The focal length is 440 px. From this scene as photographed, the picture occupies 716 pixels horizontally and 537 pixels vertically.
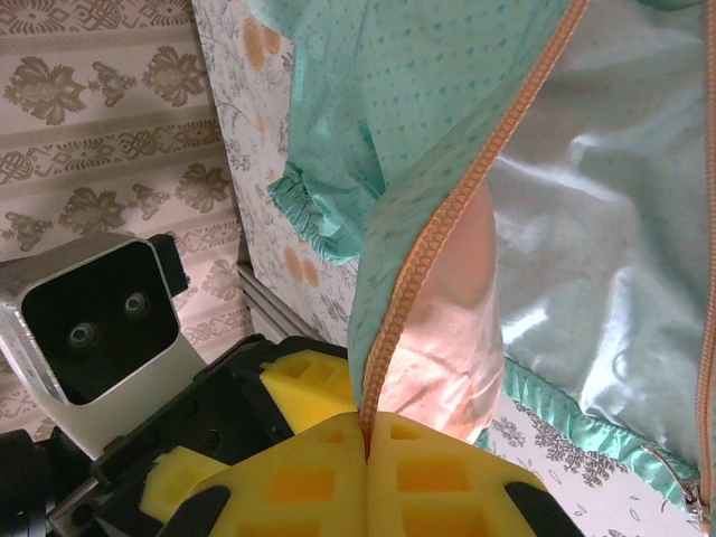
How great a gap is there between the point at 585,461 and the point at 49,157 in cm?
58.5

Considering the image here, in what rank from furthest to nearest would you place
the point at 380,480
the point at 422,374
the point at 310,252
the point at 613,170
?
the point at 310,252
the point at 613,170
the point at 422,374
the point at 380,480

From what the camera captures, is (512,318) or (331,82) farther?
(331,82)

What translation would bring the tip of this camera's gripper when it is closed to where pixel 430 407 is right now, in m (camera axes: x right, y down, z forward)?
(0.017, 0.001, 0.021)

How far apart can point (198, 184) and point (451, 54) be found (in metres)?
0.486

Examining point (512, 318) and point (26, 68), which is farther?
point (26, 68)

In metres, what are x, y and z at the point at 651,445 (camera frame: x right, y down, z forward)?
(0.113, 0.069, 0.168)

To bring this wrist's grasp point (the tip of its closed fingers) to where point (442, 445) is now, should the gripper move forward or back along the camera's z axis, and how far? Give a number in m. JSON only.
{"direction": "back", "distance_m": 0.019}

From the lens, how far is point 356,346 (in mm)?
89

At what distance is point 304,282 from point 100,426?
29.5cm

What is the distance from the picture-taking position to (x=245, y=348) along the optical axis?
174 millimetres

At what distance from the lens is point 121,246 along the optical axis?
13.6cm

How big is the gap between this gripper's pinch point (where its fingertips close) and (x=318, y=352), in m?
0.070

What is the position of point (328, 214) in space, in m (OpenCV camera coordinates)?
(-0.023, -0.038, 0.308)

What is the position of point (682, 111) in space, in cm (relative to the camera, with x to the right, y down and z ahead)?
(9.3, -4.5, 12.4)

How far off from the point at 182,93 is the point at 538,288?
1.701ft

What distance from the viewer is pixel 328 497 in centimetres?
6.2

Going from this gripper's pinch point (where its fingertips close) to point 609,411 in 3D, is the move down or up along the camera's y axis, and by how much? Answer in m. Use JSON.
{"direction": "down", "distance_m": 0.023}

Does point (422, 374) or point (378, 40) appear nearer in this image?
point (422, 374)

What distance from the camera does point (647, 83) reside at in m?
0.130

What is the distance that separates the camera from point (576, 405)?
19.1cm

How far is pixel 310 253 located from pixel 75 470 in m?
0.249

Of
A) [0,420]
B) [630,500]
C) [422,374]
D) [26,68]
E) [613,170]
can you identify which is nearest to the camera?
[422,374]

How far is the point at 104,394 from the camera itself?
0.448 ft

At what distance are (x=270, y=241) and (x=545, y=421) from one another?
0.347 meters

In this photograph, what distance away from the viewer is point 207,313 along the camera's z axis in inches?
25.93

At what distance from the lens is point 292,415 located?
153 millimetres
